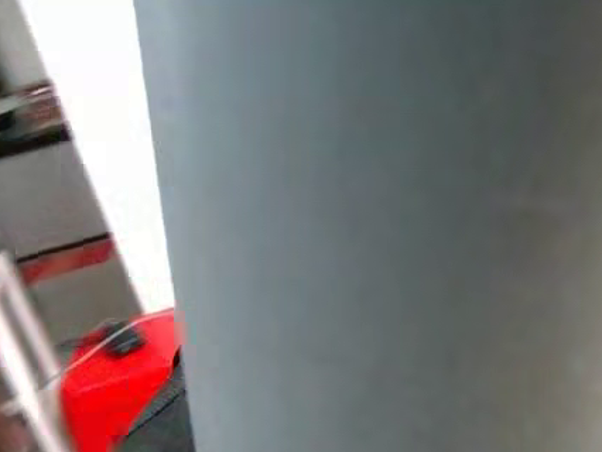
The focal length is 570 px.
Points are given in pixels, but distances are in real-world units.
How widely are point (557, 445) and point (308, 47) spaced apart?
43 mm

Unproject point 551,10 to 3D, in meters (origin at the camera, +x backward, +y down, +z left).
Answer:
(-0.042, -0.016, -0.019)

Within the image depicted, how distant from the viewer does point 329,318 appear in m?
0.051

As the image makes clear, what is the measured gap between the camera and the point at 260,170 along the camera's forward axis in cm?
5.0

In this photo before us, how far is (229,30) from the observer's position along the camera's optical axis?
49 millimetres

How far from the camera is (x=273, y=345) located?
0.054m

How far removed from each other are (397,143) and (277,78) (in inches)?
0.45

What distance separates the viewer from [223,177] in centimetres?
5.2

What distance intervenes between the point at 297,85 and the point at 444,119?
12mm

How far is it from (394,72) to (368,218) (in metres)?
0.012

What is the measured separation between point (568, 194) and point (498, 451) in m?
0.025

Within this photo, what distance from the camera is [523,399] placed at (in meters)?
0.050

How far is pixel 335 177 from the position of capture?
48 millimetres

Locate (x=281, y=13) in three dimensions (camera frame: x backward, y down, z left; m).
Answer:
(-0.047, -0.017, 0.002)

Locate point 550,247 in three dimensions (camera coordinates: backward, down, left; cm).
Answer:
(-4.7, 0.2, -2.1)

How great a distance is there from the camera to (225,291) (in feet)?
0.183

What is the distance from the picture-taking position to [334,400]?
5.3cm
